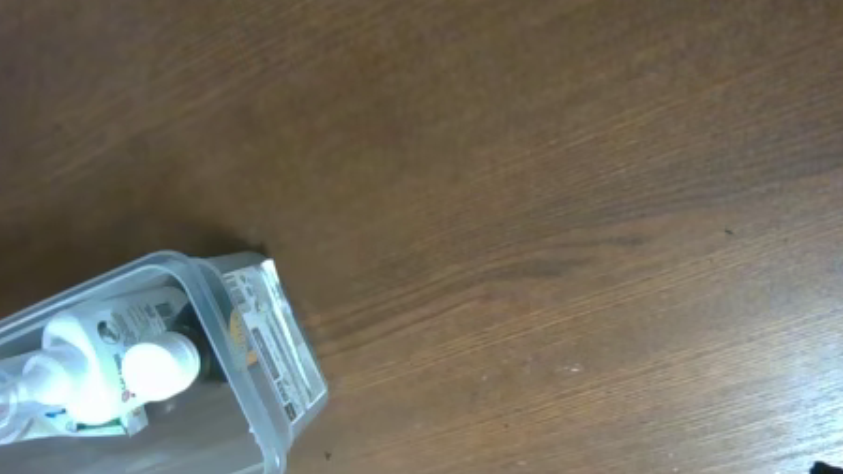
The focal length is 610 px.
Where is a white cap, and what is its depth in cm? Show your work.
Pixel: (160, 364)
Edge pixels: (125, 383), (198, 352)
Apparent size = √((198 - 125)² + (383 - 352)²) = 79 px
Actual size ≈ 3.6 cm
Distance from the camera = focal length · actual size / apparent size = 610 · 3.6 / 79 = 27.8 cm
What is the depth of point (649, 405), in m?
0.370
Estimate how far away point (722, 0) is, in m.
0.320
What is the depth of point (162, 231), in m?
0.400
